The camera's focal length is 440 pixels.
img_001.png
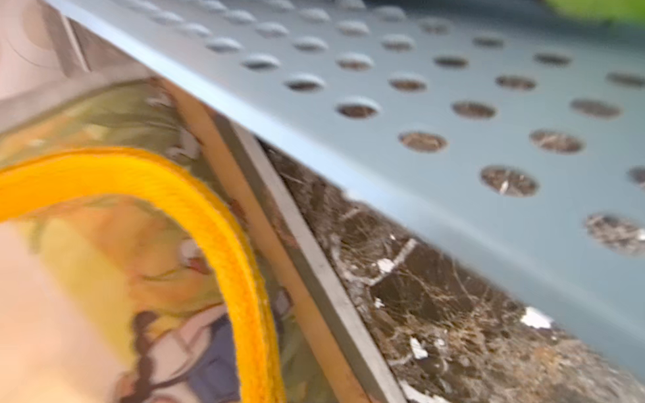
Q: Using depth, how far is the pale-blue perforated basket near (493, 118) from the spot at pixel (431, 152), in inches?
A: distance from the pale-blue perforated basket near (493, 118) to the spot at pixel (431, 152) is roughly 0.6 inches
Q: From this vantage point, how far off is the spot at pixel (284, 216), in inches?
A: In this image, the depth of the spot at pixel (284, 216) is roughly 9.4 inches.
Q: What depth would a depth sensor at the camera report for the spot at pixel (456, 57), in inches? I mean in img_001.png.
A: Relative to the camera, the spot at pixel (456, 57) sits at a depth of 4.1 inches.
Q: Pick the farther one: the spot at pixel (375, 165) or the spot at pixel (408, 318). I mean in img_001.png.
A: Ranking the spot at pixel (375, 165) and the spot at pixel (408, 318) by depth, the farther comes out as the spot at pixel (408, 318).
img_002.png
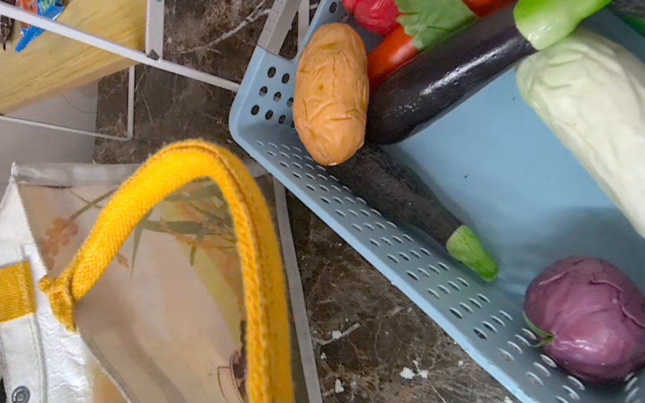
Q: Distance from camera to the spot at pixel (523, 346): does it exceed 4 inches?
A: yes
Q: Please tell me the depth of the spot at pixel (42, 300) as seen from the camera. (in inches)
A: The range from the camera to the spot at pixel (42, 300) is 10.6 inches.
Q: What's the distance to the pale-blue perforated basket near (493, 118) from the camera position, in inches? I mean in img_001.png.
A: From the lens, the pale-blue perforated basket near (493, 118) is about 3.4 inches away.
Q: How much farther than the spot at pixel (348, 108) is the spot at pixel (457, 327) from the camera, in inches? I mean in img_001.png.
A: The distance from the camera to the spot at pixel (457, 327) exceeds that to the spot at pixel (348, 108) by 3.8 inches.
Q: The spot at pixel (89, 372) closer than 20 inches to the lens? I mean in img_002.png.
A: yes
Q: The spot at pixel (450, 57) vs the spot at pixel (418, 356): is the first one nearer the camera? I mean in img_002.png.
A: yes
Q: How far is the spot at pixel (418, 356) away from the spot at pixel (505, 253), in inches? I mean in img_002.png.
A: Going straight from the spot at pixel (418, 356) to the spot at pixel (505, 253) covers 3.7 inches.
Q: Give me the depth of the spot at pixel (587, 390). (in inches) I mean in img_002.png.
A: The depth of the spot at pixel (587, 390) is 9.5 inches.
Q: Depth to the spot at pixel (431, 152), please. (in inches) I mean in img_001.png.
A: From where the picture was taken, the spot at pixel (431, 152) is about 3.0 inches away.
